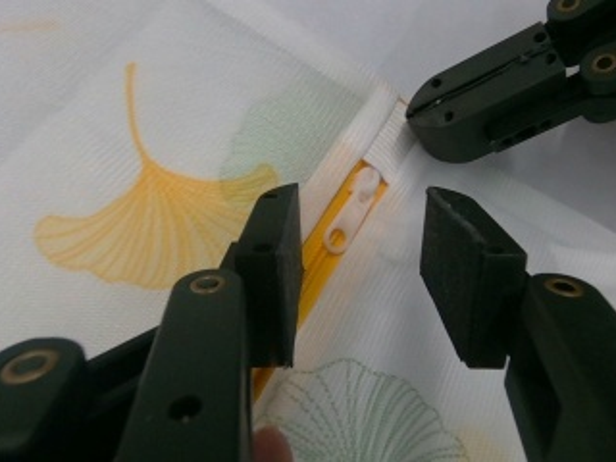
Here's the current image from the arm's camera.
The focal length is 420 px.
What's the camera depth reading for point [520, 66]?
Answer:
9.9 cm
Point [116, 303] — depth?
Answer:
9.2 cm
How far is point [118, 214] from me, looking through this camera?
Answer:
9.8 cm
Relative to the camera, is point [0, 114] nearer than point [613, 199]? (Y/N)
Answer:
Y
Estimate the camera's range to point [380, 422].
Answer:
10.2 cm
How far off is point [220, 401] from whoever took this picture?
Answer:
4.8 cm
Distance, point [220, 401] to point [520, 66]?
Answer:
10.0 cm
